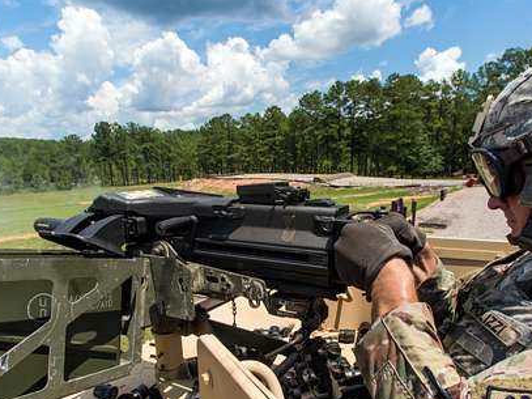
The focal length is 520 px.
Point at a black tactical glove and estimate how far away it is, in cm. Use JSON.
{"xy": [366, 253], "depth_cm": 80.6}
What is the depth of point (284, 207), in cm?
100.1
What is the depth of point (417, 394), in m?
0.576
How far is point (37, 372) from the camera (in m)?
0.848
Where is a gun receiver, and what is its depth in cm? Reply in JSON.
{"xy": [220, 232], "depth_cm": 108.2}
